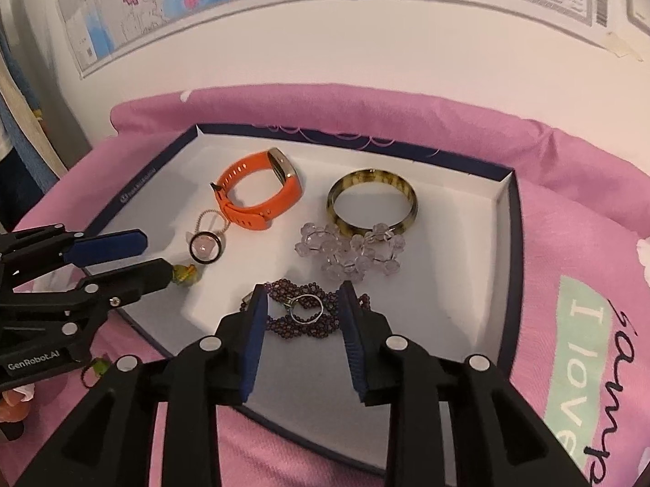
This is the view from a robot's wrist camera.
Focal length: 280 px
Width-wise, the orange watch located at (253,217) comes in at 2 inches.
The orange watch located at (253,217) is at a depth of 7 inches.
